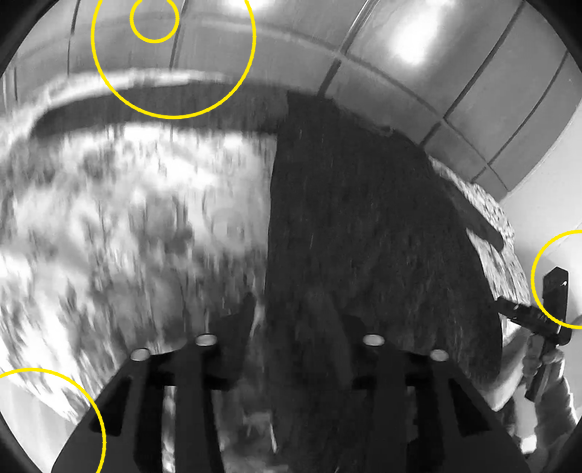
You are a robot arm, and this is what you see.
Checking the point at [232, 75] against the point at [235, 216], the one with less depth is the point at [235, 216].
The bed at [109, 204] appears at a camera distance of 15.3 cm.
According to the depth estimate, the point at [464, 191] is 65.8 cm from the camera.
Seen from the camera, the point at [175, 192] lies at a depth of 19.1 cm.
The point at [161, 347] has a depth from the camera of 11.6 cm.
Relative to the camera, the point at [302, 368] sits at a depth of 13.6 cm.
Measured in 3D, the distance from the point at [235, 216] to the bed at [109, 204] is 12.4 cm.
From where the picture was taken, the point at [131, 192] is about 17.0 cm away.
